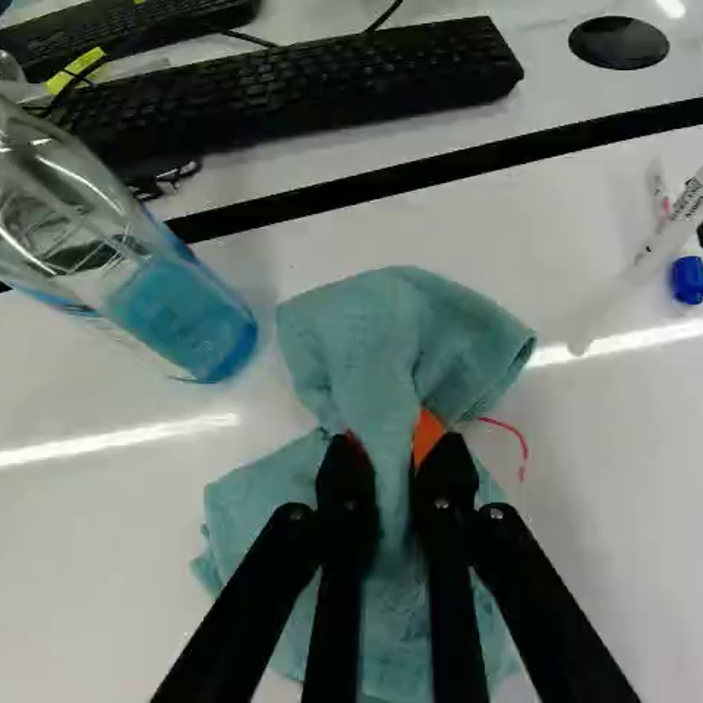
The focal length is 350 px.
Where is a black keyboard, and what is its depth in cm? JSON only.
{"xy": [308, 87], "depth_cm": 29.8}
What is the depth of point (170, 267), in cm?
16.3
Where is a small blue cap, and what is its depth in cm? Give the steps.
Pixel: (690, 280)
Opposite edges: (681, 258), (696, 306)
Apparent size = sqrt((696 - 681)^2 + (306 - 258)^2) = 50 px
Actual size: about 3.1 cm
Depth = focal length * actual size / apparent size = 350 * 3.1 / 50 = 21.7 cm
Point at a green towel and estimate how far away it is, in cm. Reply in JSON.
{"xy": [403, 330], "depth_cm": 14.2}
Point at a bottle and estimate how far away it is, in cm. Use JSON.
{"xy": [182, 308], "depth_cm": 17.8}
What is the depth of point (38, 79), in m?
0.393
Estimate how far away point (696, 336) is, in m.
0.214
